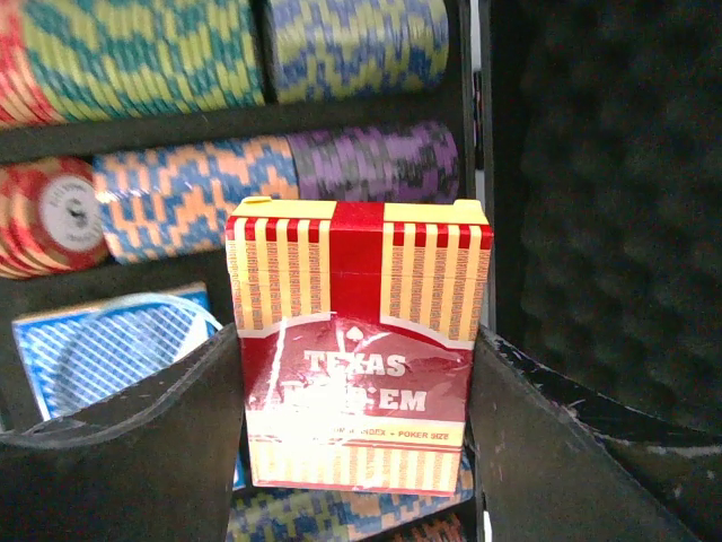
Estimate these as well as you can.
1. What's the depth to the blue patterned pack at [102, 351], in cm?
17.1 cm from the camera.
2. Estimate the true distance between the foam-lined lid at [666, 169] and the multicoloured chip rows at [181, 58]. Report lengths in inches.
That's roughly 6.8 in.
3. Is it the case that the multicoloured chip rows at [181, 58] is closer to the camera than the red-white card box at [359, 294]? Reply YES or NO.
NO
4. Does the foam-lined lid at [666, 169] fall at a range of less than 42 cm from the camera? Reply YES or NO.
YES
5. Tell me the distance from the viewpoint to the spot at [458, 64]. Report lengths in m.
Looks like 0.205 m.
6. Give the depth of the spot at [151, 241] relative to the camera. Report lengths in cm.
16.8 cm, roughly.
